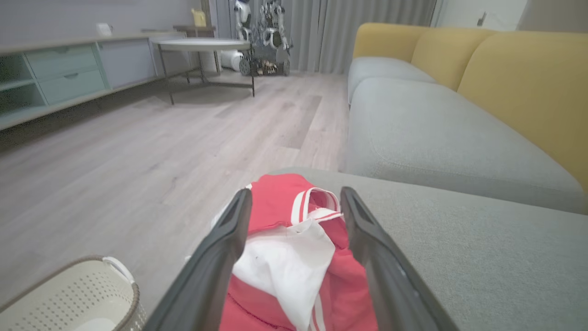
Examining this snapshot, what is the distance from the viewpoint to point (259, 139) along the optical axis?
1391 millimetres

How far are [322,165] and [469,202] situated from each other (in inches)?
31.85

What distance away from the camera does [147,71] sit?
190.2 centimetres

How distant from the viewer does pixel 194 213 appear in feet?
2.79

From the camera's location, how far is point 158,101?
1921 millimetres

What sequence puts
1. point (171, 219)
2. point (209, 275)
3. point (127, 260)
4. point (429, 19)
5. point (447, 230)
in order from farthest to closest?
point (429, 19), point (171, 219), point (127, 260), point (447, 230), point (209, 275)

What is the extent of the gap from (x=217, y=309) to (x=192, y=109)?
197.1 cm

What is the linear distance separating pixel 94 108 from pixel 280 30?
7.518ft

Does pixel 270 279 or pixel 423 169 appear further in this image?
pixel 423 169

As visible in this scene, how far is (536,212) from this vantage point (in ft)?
1.19

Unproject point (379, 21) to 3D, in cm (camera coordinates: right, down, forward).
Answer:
(116.6, -210.1, 300.4)

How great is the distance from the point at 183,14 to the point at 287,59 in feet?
4.45

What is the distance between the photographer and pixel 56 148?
1.19m

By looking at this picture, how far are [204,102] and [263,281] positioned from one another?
6.772 feet

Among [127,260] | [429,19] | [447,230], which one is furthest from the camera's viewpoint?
[429,19]

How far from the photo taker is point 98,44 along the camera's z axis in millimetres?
1465

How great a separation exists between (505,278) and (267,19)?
3.47 metres

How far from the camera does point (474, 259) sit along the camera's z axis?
27.1 cm

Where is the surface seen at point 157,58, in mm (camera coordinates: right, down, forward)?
(-1232, -1062, 1986)

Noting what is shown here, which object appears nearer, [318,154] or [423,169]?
[423,169]

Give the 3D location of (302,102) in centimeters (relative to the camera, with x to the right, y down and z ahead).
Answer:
(8.4, -68.1, 208.9)

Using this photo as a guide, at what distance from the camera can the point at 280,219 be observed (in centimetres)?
21.4

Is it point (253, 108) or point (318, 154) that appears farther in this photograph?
point (253, 108)
